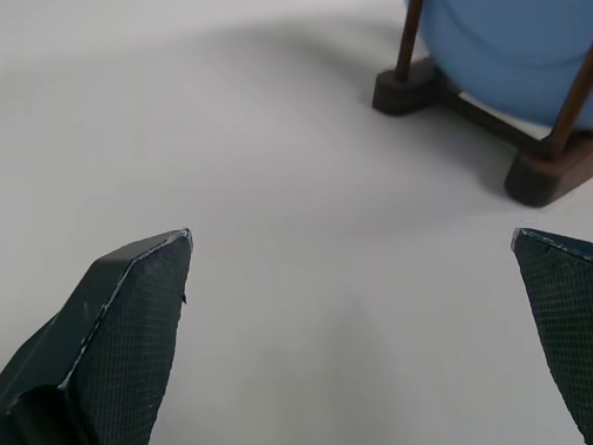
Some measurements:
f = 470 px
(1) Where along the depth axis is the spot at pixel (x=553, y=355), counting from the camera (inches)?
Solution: Depth: 3 inches.
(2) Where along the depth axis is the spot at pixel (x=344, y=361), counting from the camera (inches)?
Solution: Depth: 6 inches.
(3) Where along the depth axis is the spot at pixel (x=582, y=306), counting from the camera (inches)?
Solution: Depth: 3 inches.
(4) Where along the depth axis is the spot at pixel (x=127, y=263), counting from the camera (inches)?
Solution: Depth: 3 inches.
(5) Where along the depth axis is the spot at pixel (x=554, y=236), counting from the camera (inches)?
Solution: Depth: 4 inches.
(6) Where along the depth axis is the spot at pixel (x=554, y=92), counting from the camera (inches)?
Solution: Depth: 8 inches.
